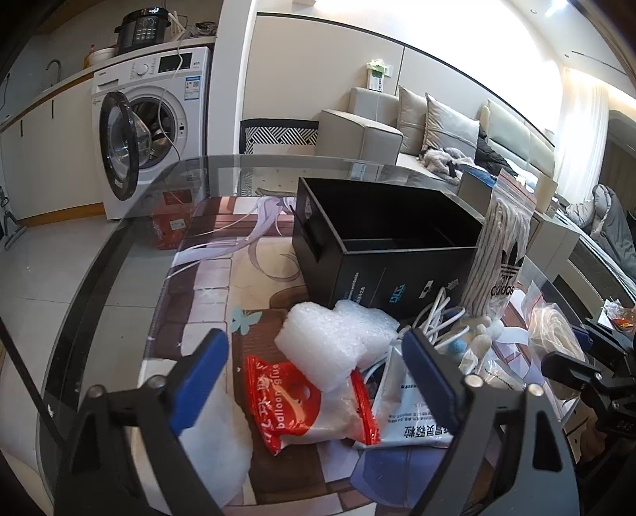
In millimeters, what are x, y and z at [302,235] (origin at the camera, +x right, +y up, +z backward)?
(-12, 24, -211)

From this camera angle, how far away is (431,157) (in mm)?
1089

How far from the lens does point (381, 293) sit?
0.16m

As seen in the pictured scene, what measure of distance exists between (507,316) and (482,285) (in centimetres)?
11.8

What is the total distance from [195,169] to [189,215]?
0.714 feet

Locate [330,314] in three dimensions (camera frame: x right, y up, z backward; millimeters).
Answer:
(7, -24, -112)

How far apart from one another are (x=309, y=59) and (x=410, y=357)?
1.72 meters

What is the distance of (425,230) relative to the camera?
0.29 m

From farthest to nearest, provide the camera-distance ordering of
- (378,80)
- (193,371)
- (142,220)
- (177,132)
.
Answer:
(378,80)
(177,132)
(142,220)
(193,371)

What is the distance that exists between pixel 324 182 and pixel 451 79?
206.6 centimetres

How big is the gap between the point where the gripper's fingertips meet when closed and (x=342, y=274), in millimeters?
34

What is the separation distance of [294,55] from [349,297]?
1.66 meters

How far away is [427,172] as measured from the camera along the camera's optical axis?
1.09 m

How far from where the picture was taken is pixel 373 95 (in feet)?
4.20

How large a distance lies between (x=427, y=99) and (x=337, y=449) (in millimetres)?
1671

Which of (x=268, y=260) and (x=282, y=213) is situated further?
(x=282, y=213)

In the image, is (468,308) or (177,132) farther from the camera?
(177,132)

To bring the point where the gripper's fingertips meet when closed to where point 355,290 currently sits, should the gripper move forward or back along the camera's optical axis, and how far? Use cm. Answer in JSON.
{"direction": "forward", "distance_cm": 2.2}

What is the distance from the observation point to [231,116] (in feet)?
2.96

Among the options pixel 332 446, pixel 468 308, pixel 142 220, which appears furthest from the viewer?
pixel 142 220

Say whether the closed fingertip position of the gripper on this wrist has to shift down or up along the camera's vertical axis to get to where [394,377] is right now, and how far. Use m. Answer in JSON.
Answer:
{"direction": "down", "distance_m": 0.026}

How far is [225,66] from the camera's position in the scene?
733 millimetres

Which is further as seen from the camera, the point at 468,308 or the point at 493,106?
the point at 493,106

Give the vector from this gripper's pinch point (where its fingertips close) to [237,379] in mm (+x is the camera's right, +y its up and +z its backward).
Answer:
(-50, -39, -6)

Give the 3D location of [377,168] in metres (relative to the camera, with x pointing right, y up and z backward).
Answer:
(0.166, 0.264, -0.622)

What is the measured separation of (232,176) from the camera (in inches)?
17.14

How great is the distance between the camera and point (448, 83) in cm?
132.7
